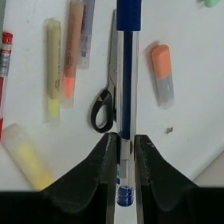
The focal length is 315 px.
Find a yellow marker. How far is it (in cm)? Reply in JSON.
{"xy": [30, 156], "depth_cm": 33.5}
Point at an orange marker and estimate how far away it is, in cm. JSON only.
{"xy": [161, 74], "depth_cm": 39.9}
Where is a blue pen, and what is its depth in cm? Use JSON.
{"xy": [129, 50], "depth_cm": 12.2}
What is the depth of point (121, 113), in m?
0.135
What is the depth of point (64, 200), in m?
0.073
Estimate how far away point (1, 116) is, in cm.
29.2
